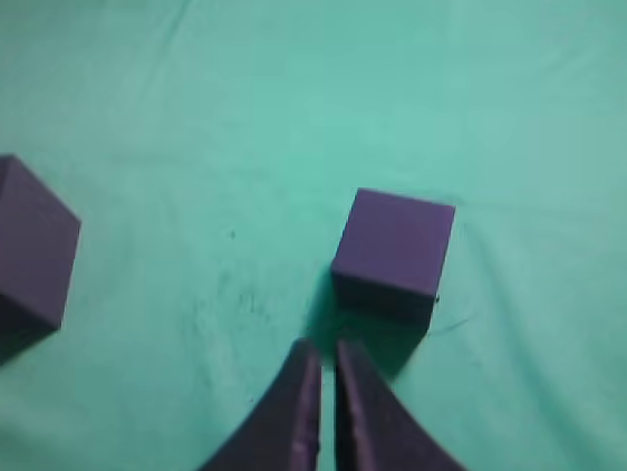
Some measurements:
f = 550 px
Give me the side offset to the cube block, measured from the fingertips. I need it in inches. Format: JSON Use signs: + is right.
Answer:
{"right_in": 1.6}
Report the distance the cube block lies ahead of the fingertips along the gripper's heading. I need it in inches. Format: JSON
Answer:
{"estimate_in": 5.9}
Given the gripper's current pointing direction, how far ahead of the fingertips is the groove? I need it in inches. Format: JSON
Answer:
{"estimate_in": 6.4}
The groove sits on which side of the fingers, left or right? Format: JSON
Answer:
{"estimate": "left"}
